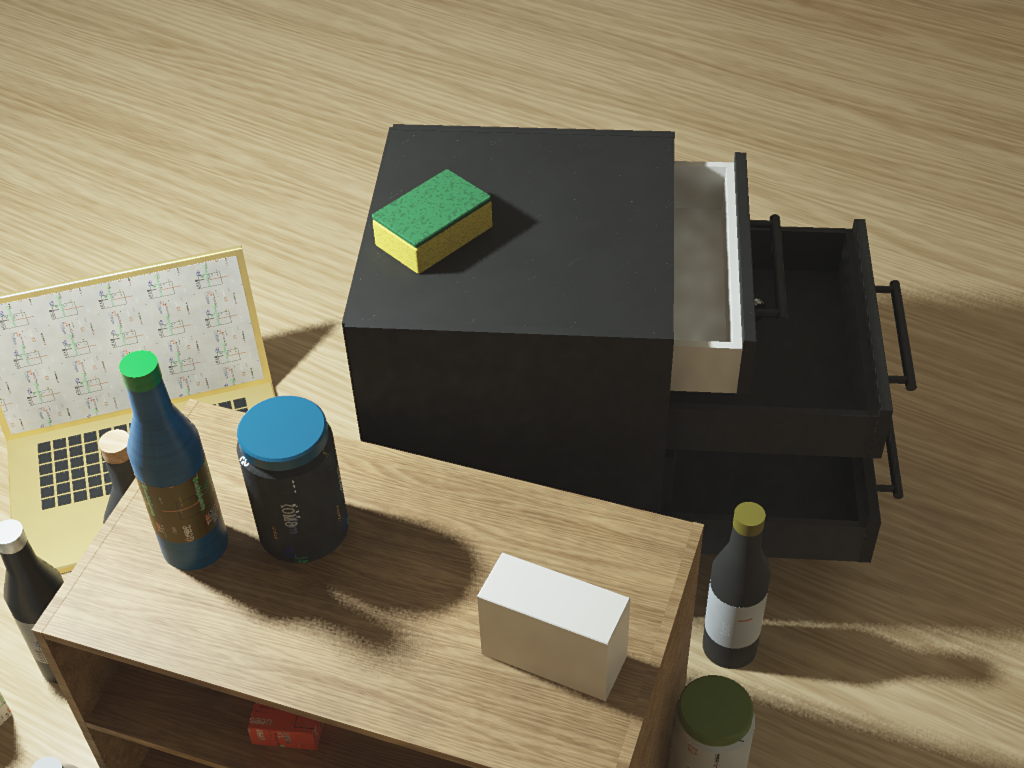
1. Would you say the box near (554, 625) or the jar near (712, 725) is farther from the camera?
The jar.
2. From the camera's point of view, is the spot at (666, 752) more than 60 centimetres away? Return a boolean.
True
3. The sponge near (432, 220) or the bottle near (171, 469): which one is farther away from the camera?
The sponge.
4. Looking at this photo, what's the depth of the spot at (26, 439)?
175 centimetres.
